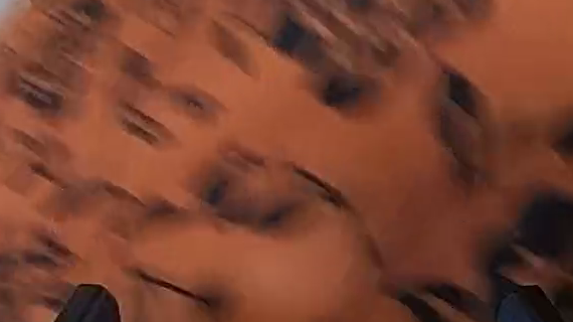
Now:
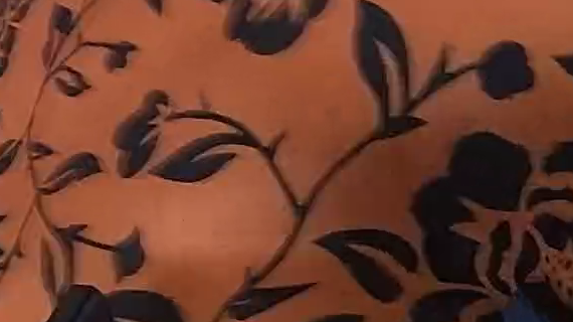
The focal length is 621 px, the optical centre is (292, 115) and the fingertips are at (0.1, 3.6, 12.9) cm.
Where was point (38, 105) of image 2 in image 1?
[109, 146]
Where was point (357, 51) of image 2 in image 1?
[437, 115]
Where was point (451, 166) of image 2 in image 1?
[523, 227]
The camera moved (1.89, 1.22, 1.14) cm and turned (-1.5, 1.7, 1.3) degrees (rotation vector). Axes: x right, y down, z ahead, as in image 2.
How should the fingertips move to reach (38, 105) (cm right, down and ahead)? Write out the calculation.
Match in image 1: (109, 146)
Lens distortion: too large to triangulate
Depth ≈ 22.3 cm
Right of the camera ≈ -9.7 cm
Down from the camera ≈ -0.4 cm
From the fingertips = (right, down, depth) − fingertips = (-9.7, -0.4, 22.3) − (0.1, 3.6, 12.9) = (-9.8, -4.0, 9.4) cm
Would closing now pinch that exact spot? no
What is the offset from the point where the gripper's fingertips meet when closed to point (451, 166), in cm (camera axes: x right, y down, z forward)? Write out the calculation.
Match in image 1: (523, 227)
Lens distortion: too large to triangulate
Depth ≈ 12.5 cm
Right of the camera = (x − centre x) × depth ÷ focal length = (451 − 292) × 12.5 ÷ 621 = 3.2 cm
Down from the camera = (y − centre y) × depth ÷ focal length = (166 − 115) × 12.5 ÷ 621 = 1.0 cm
From the fingertips = (right, down, depth) − fingertips = (3.2, 1.0, 12.5) − (0.1, 3.6, 12.9) = (3.1, -2.6, -0.4) cm
Would closing now pinch that exact spot? no
